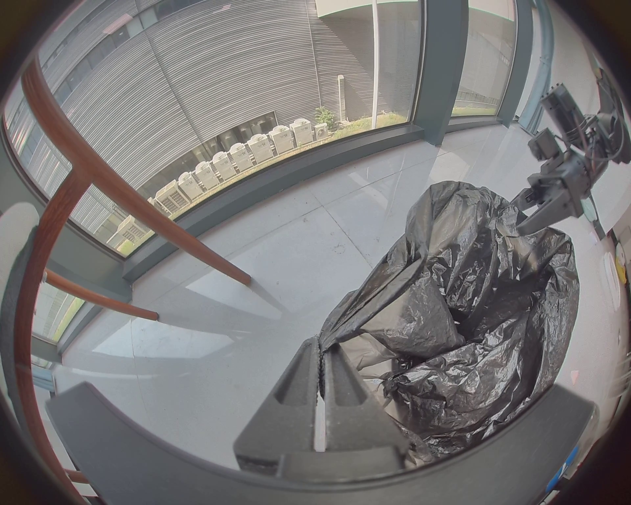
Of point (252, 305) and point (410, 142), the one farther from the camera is point (410, 142).
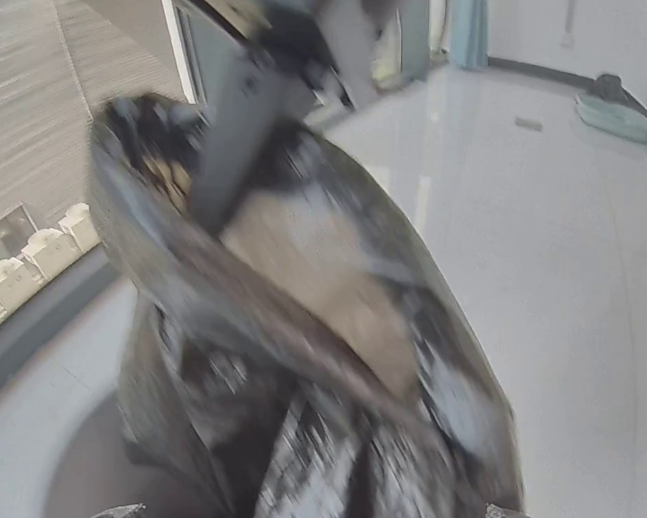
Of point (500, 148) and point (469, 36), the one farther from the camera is point (469, 36).
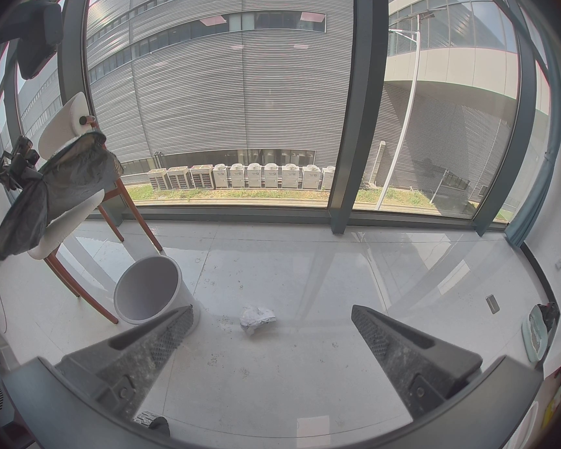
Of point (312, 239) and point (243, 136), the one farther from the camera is point (312, 239).
